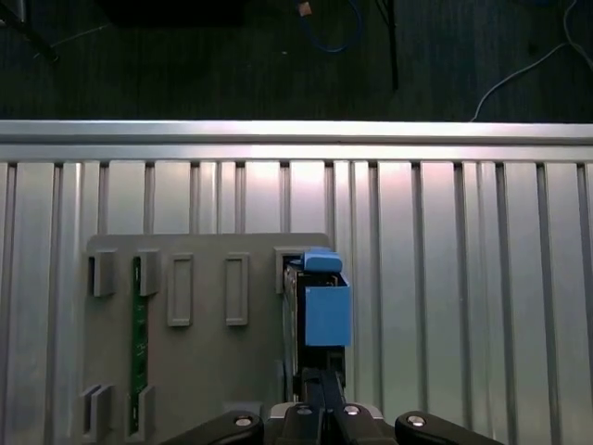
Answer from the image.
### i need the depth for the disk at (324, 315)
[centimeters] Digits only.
16.0

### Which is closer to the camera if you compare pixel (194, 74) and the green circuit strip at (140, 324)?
green circuit strip at (140, 324)

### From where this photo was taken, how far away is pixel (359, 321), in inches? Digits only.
12.6

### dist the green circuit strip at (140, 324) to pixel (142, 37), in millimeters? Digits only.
1144

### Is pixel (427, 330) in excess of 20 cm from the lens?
Yes.

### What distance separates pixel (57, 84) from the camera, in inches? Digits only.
44.0

